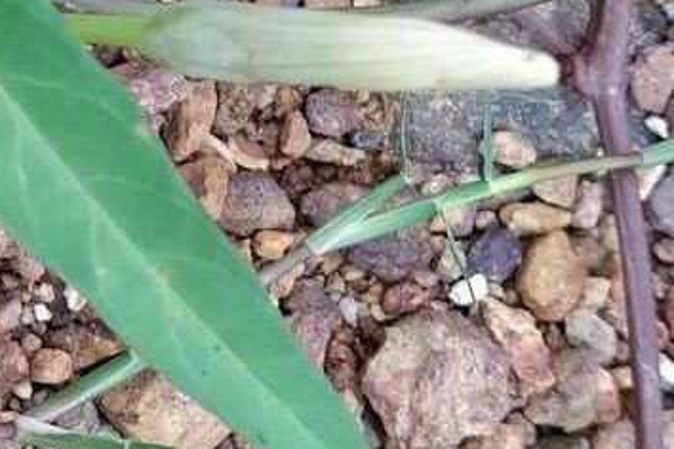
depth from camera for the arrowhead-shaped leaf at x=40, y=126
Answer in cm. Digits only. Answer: 23.4
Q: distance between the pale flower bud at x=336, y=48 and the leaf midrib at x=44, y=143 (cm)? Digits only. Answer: 3.6
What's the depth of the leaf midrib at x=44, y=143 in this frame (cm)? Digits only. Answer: 23.4
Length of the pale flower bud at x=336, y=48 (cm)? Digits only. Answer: 4.7
